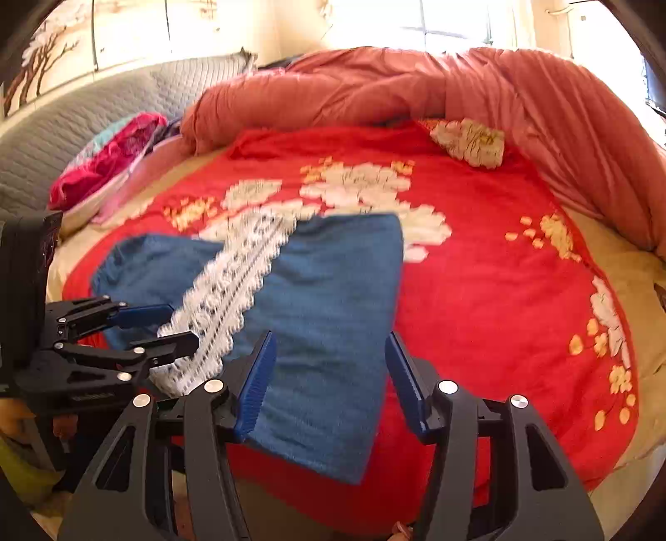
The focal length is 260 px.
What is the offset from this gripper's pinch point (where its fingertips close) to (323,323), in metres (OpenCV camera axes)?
(-0.007, -0.001, 0.050)

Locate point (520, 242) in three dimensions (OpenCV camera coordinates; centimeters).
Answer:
(22.8, -3.7, 24.4)

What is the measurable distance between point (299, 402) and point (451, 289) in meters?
0.153

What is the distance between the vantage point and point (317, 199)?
0.367 meters

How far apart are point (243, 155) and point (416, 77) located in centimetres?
48.0

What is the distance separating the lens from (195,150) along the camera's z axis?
0.839m

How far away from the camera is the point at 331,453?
0.110m

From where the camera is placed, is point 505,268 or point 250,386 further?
point 505,268

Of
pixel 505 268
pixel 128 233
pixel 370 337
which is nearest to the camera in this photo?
pixel 370 337

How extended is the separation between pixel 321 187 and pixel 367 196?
82 mm

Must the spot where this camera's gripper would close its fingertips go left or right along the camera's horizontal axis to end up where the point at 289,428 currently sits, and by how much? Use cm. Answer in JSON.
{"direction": "left", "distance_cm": 2.4}

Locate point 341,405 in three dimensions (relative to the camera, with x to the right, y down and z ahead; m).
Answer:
(0.006, 0.078, 0.137)

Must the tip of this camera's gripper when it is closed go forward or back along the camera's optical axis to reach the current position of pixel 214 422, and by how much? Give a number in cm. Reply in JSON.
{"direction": "back", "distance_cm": 6.9}

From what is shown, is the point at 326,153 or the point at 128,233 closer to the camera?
the point at 128,233

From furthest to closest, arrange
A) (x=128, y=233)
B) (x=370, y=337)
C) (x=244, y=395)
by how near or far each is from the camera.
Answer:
(x=128, y=233), (x=370, y=337), (x=244, y=395)

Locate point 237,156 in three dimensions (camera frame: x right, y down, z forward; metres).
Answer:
(-0.255, -0.319, 0.613)

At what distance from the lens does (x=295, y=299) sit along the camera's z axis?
0.195 m

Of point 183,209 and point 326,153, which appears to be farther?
point 326,153

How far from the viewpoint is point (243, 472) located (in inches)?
4.99

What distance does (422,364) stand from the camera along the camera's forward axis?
0.089 m

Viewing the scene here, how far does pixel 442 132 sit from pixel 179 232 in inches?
20.90

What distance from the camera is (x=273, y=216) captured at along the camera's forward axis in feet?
0.871

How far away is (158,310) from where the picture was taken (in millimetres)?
183

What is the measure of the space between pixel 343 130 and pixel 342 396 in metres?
0.574

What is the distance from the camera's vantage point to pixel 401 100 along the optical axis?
0.468 metres

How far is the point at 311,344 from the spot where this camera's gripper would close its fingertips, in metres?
0.044

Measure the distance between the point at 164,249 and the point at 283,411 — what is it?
0.227 metres
